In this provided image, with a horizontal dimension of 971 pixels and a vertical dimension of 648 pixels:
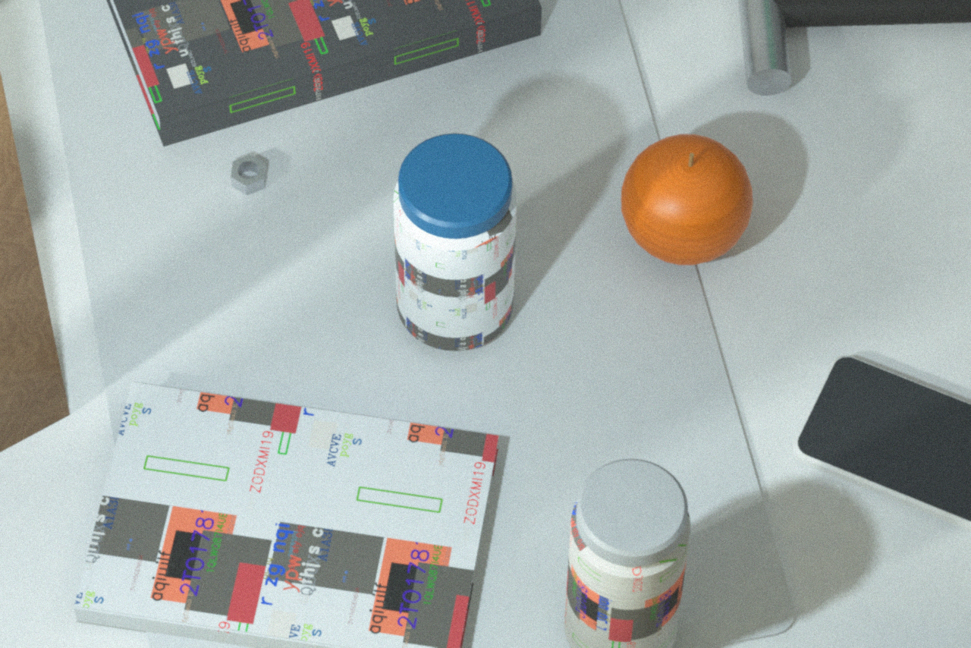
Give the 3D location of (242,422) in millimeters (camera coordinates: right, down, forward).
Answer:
(-133, 54, 1746)

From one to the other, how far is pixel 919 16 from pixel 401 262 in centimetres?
37.6

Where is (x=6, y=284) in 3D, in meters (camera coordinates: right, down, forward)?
(-0.246, -0.020, 1.635)

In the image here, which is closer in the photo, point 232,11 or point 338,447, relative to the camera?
point 338,447

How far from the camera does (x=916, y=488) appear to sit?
5.709 feet

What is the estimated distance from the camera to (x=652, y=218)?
1.776m

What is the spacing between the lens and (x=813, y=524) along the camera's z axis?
1737 mm

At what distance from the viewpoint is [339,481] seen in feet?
5.668

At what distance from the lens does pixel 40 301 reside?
1.665 m

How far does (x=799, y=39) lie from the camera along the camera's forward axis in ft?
6.269

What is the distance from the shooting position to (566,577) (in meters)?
1.716

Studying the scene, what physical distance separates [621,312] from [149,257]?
27.2cm

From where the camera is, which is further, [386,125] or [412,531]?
[386,125]

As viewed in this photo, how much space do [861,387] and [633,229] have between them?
0.155 meters

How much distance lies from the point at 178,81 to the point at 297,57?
71 mm

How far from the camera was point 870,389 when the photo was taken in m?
1.773
